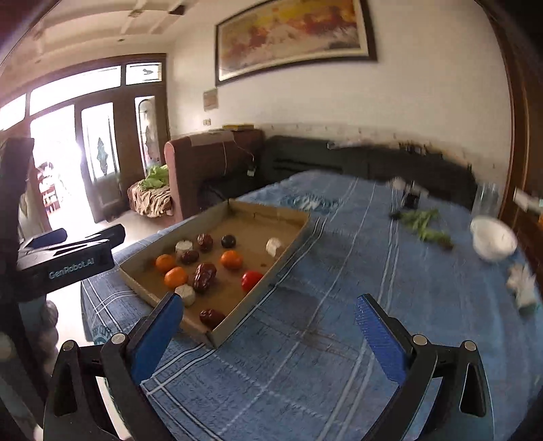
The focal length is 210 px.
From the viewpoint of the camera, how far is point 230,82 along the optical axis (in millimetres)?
1946

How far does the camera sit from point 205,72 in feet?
6.824

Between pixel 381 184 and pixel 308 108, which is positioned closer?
pixel 381 184

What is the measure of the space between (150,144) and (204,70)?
1.523 meters

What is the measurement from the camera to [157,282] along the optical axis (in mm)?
282

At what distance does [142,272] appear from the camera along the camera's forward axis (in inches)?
11.80

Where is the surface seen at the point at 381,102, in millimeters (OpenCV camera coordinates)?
(871, -1011, 1192)

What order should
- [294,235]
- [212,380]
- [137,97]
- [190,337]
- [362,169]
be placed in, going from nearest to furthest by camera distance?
[212,380]
[190,337]
[294,235]
[362,169]
[137,97]

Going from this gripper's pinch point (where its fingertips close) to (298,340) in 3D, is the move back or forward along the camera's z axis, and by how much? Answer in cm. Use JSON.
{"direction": "forward", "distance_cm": 7.8}

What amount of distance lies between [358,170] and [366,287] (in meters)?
1.262

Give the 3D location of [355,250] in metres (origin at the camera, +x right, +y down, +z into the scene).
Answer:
(0.156, 0.029, 0.353)

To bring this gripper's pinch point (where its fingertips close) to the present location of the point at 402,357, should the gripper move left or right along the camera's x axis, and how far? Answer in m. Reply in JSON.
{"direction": "right", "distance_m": 0.047}

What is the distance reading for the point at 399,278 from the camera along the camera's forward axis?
0.912 feet

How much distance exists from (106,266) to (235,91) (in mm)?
2522

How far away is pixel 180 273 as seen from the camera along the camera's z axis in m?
0.265

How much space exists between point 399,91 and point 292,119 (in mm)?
1029

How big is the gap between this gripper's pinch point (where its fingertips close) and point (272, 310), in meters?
0.132

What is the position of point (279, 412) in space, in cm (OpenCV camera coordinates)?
(1.0, 15.8, 13.4)

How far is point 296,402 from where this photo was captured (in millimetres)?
143

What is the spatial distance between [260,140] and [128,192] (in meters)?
1.931

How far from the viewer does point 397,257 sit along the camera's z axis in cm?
32.1

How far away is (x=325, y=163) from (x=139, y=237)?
197.1 cm

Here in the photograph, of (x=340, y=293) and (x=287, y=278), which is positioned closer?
(x=340, y=293)

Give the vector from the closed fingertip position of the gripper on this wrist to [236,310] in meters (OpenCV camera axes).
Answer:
(-0.035, 0.043, 0.077)

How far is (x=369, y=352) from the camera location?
0.181 metres

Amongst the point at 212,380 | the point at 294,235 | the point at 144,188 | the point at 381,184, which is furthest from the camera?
the point at 144,188

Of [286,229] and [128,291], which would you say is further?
[286,229]
